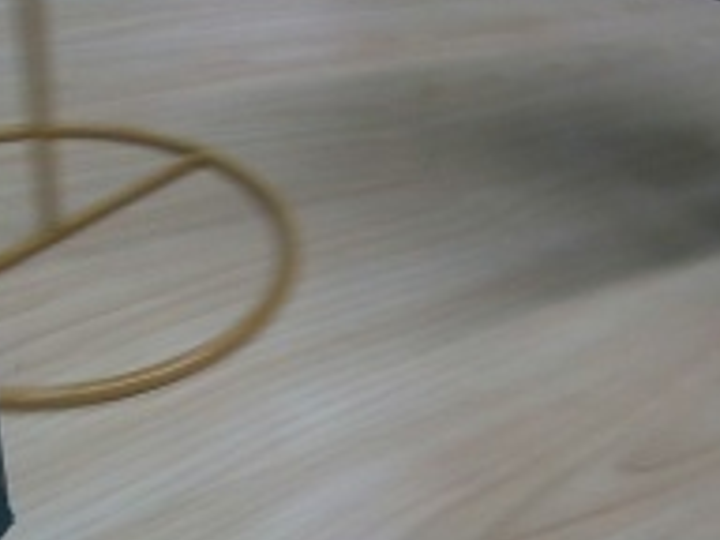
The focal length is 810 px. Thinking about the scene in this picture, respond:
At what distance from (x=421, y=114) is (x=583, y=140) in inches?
2.96

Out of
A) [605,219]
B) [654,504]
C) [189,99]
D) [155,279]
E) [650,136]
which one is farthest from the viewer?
[650,136]

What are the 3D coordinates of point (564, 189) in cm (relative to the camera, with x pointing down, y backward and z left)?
(-3.3, -34.4, -8.4)

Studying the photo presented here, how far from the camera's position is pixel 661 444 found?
0.736ft

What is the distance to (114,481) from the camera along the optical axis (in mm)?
187

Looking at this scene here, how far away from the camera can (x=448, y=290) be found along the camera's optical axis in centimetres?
27.2

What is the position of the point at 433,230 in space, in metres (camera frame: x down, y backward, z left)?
(-0.014, -0.302, -0.026)

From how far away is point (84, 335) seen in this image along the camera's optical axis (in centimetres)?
22.8

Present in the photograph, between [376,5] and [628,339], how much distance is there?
31.9cm

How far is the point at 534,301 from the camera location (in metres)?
0.27

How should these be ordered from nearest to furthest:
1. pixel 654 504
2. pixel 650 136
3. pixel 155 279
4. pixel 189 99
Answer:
pixel 654 504 → pixel 155 279 → pixel 189 99 → pixel 650 136

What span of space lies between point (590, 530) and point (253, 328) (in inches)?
4.23

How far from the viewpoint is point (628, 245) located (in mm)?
312

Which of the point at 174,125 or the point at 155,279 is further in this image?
the point at 174,125

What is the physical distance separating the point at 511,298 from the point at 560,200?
0.255 feet

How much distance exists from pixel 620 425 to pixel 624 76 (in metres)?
0.28

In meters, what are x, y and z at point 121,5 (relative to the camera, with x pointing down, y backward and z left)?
(-0.148, -0.460, 0.134)

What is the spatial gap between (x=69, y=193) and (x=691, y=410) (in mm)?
218

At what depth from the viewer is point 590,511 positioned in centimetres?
20.1

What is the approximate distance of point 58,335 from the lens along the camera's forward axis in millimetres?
226

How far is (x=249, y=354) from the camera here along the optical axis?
232 millimetres

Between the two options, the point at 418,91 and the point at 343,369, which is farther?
the point at 418,91

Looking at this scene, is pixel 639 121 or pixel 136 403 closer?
pixel 136 403
